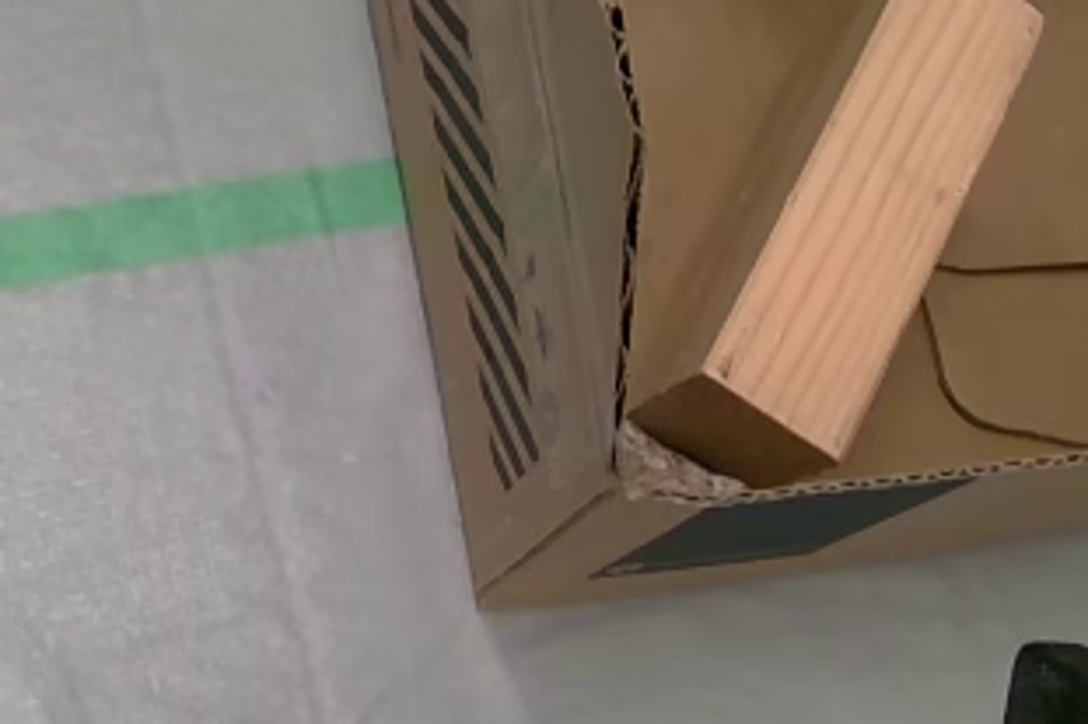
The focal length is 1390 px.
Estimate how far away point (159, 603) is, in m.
0.31
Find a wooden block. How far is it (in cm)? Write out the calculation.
Location: (862, 197)
Edge pixels: (765, 177), (936, 257)
Span in the image = √((936 - 765)² + (257 - 177)²) = 189 px
Physical span ≈ 4.0 cm
Distance from the camera = focal length · physical span / span in the image = 1390 · 4.0 / 189 = 29.4 cm
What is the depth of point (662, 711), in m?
0.32
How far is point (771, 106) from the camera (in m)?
0.37
